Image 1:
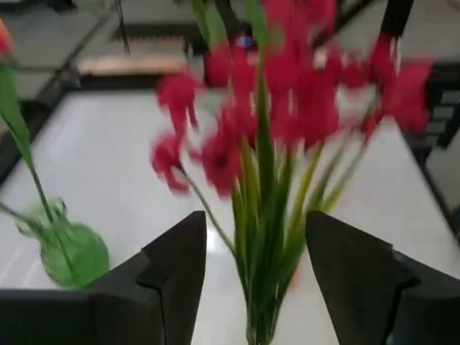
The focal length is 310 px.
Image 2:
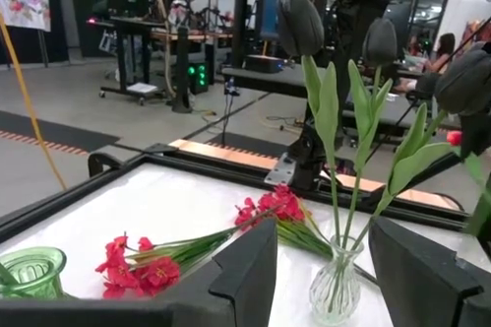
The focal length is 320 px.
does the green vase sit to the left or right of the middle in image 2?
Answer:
left
